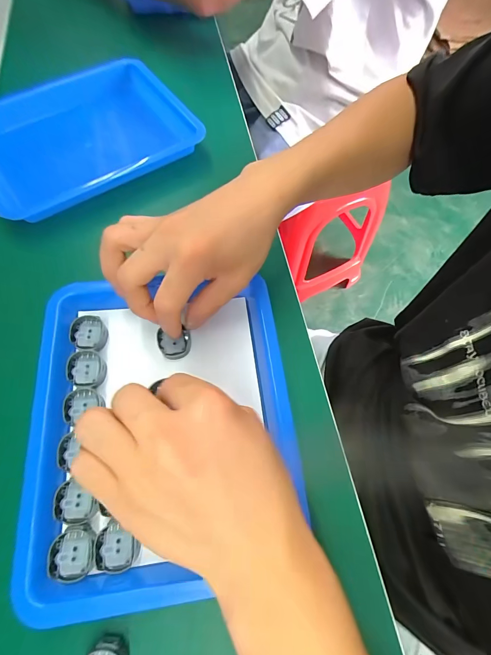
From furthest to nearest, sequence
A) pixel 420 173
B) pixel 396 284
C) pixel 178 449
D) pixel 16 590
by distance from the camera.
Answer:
1. pixel 396 284
2. pixel 420 173
3. pixel 16 590
4. pixel 178 449

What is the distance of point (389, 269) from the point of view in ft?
3.880

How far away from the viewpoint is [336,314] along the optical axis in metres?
1.120

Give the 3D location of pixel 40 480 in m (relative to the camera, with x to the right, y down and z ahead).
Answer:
(-0.140, 0.105, 0.218)

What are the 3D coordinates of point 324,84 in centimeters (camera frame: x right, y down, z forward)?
(13.3, -40.9, 53.7)

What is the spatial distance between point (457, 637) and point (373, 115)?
0.450m

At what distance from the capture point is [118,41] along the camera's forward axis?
0.511m

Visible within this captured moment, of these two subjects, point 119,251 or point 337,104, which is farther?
point 337,104

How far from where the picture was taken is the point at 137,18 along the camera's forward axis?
49.4 cm

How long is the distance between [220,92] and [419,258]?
1.021 meters

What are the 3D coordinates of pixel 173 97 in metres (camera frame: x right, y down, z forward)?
(-0.080, -0.257, 0.356)

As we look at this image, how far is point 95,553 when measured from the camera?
0.198 metres

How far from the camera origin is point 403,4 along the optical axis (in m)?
0.463

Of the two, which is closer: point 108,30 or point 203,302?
point 203,302

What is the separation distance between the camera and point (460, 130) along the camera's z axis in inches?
9.71

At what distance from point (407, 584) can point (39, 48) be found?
0.894 meters

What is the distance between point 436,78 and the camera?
0.257m

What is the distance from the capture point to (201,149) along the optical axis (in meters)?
0.353

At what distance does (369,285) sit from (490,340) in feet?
3.233

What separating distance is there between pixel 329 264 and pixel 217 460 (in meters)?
1.198

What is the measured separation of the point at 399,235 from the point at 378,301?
0.330 metres

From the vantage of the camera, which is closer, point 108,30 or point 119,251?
point 119,251

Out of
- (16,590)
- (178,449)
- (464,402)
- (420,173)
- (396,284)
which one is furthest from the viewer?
(396,284)
